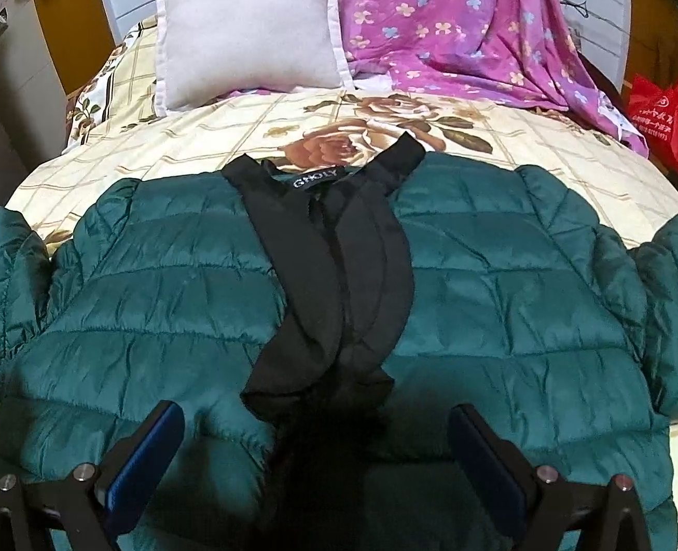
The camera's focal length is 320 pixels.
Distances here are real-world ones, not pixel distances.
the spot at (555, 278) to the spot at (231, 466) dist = 0.200 metres
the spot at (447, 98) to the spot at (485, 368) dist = 0.500 metres
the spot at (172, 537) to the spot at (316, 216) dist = 0.189 metres
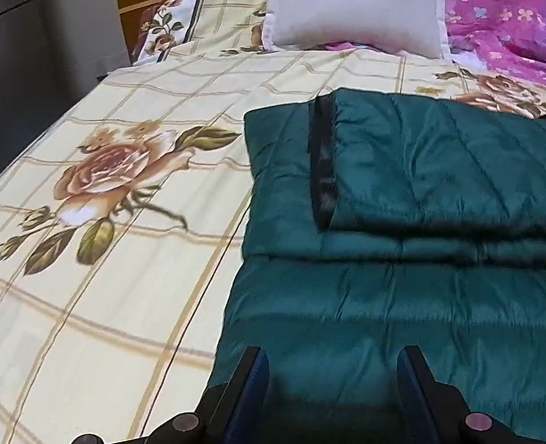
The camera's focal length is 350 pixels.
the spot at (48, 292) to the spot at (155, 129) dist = 0.265 metres
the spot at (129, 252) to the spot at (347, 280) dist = 0.184 metres
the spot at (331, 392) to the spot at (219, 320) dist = 0.096 metres
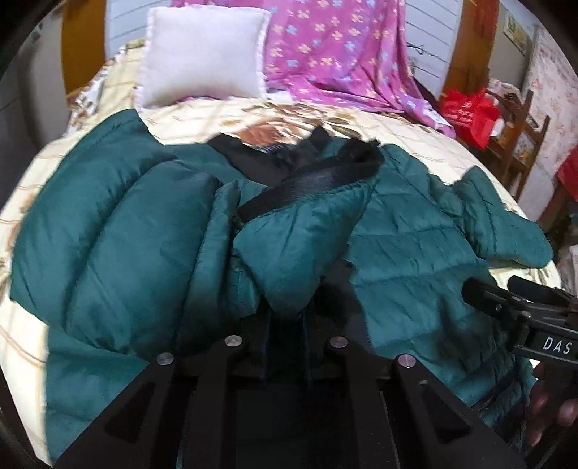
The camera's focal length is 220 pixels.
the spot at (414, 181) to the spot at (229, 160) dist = 0.233 metres
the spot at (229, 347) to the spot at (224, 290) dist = 0.035 metres
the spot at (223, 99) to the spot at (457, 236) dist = 0.694 metres
